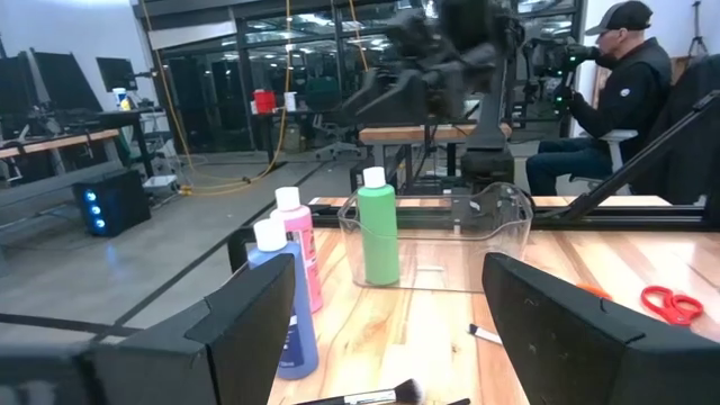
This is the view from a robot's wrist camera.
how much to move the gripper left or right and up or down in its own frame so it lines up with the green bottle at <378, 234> 1.0 centimetres right / 14.6 centimetres down.
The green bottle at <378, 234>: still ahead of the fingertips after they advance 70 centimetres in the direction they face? No.
